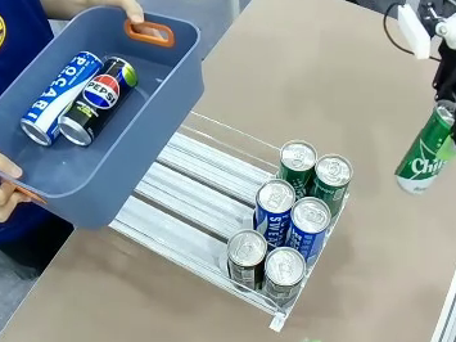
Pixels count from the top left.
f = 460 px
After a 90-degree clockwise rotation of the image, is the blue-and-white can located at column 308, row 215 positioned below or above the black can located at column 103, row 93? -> below
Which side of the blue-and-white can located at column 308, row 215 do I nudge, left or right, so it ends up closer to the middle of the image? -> right
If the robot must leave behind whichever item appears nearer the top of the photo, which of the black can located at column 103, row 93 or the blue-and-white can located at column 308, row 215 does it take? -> the blue-and-white can
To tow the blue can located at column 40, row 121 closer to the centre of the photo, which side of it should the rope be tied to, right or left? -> right
